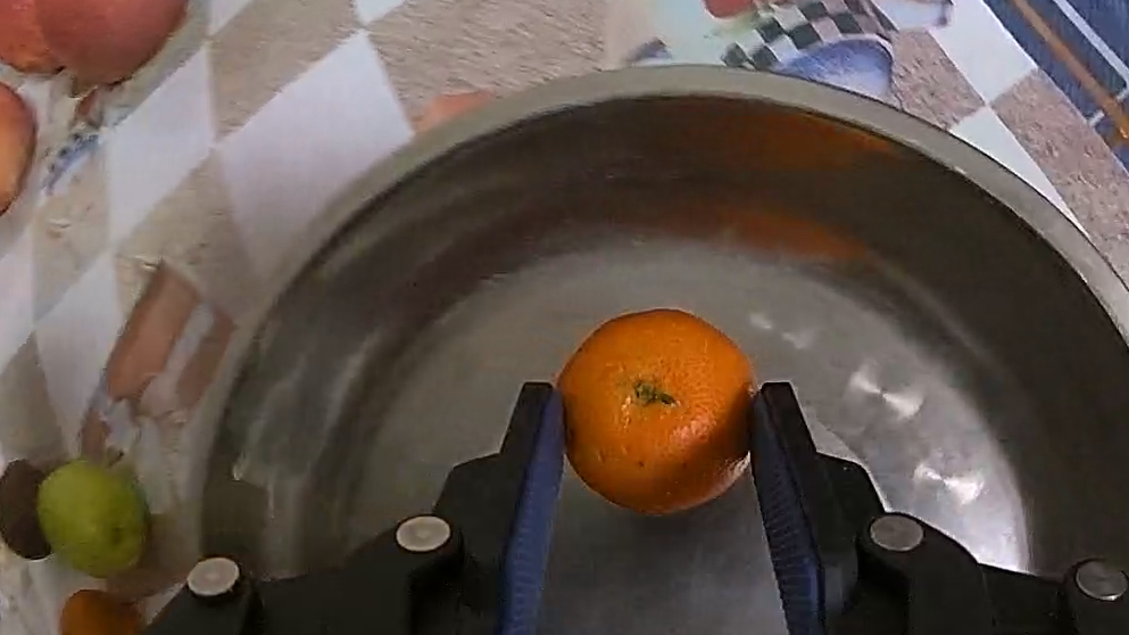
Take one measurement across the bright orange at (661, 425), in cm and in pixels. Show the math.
Physical span ≈ 4.0 cm
Opposite edges: (647, 311), (673, 513)
Span in the image = sqrt((673 - 647)^2 + (513 - 311)^2) = 204 px
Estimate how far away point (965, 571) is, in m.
0.070
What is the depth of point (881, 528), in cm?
8.1
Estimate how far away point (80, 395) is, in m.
0.197
